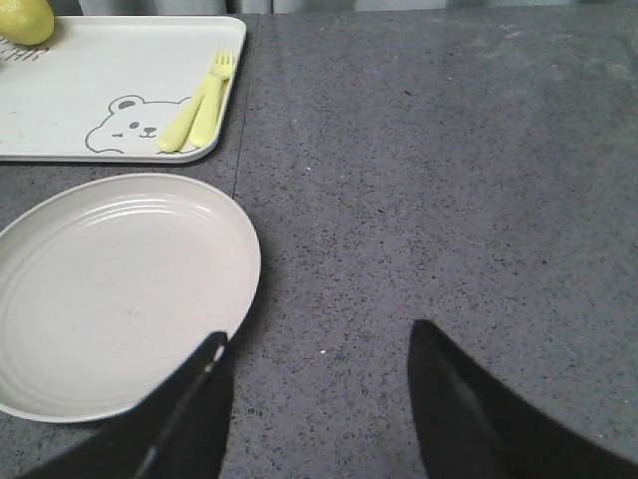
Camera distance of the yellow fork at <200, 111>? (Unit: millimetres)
The yellow fork at <200, 111> lies at roughly 476 millimetres from the camera.

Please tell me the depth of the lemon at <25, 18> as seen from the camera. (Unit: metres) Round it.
In this image, the depth of the lemon at <25, 18> is roughly 0.55 metres.

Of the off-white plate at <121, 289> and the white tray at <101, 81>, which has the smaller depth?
Between the off-white plate at <121, 289> and the white tray at <101, 81>, the one more in the foreground is the off-white plate.

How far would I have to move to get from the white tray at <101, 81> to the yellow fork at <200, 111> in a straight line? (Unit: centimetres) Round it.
The 3D distance between the white tray at <101, 81> and the yellow fork at <200, 111> comes to 14 centimetres.

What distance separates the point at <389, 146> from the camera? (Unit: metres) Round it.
The point at <389, 146> has a depth from the camera of 0.45 metres.

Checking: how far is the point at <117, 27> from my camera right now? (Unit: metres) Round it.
From the viewpoint of this photo, the point at <117, 27> is 0.61 metres away.

